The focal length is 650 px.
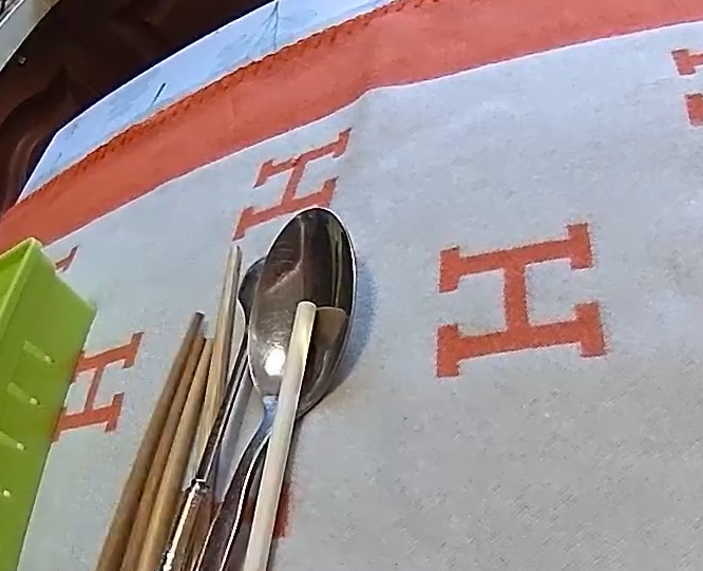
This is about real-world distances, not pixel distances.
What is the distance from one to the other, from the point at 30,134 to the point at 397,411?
72.3 cm

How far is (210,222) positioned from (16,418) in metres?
0.123

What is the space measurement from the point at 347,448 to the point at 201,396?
0.064m

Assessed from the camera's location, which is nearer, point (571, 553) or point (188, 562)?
point (571, 553)

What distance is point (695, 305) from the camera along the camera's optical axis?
0.154 m

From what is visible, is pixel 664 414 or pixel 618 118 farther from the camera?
pixel 618 118

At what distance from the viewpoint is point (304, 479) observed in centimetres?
17.7

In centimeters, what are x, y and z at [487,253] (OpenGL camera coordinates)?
(4.1, 1.1, -19.6)

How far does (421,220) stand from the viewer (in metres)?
0.219

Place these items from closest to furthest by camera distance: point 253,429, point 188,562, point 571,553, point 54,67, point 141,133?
point 571,553
point 188,562
point 253,429
point 141,133
point 54,67

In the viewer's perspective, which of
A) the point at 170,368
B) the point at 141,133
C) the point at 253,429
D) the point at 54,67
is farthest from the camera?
the point at 54,67

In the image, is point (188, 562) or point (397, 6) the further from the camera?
point (397, 6)

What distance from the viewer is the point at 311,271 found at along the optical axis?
0.205m

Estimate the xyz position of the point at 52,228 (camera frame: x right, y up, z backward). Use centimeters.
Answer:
(-20.2, 4.8, -41.3)

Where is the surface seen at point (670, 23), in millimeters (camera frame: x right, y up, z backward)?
(127, 115, -227)

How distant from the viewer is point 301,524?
6.66 inches

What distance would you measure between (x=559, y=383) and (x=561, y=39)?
0.533ft

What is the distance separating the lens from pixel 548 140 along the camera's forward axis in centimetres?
21.3

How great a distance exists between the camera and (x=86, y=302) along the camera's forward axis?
301 millimetres

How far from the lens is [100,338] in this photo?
28.7 centimetres

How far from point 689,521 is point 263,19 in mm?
429

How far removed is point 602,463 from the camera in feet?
0.463

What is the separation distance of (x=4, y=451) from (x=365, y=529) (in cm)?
16.9
